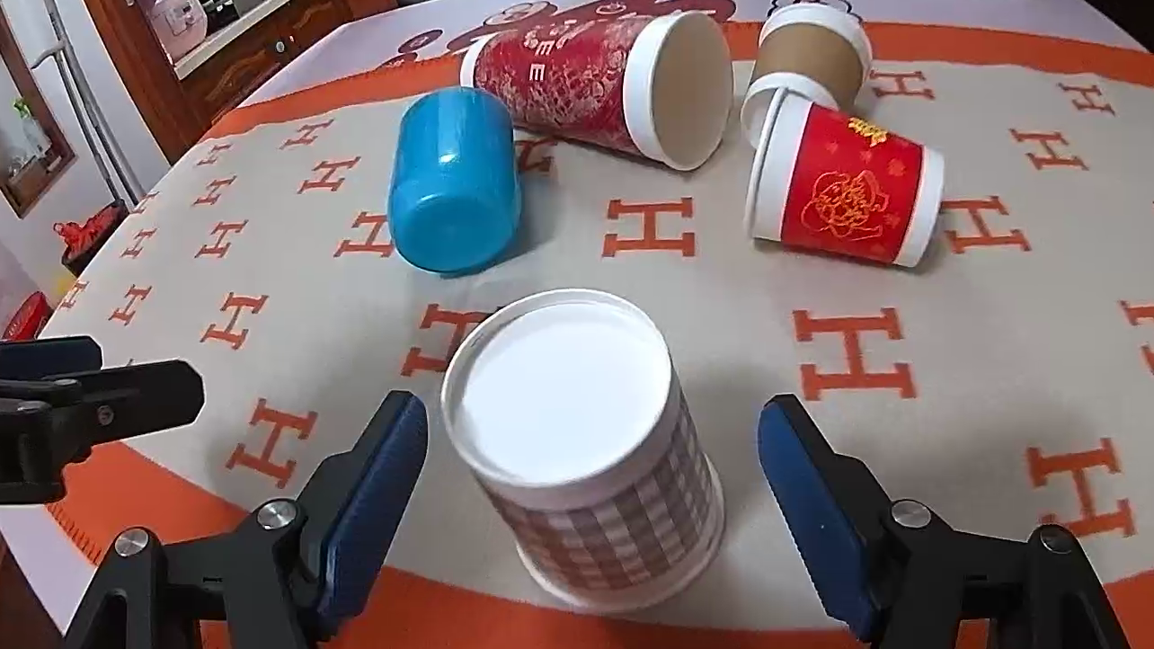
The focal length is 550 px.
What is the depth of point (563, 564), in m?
0.133
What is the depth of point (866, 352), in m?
0.200
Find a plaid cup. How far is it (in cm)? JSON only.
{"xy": [599, 457], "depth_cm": 10.6}
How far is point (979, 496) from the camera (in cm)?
14.6
